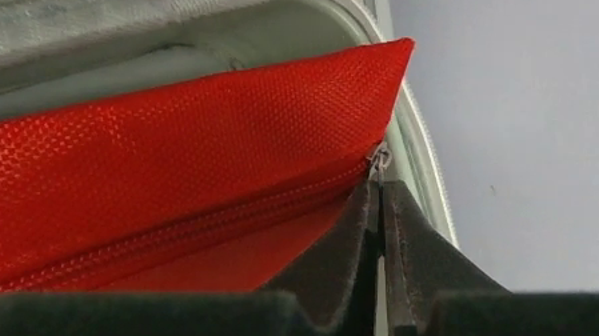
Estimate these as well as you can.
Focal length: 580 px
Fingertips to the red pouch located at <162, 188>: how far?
53 mm
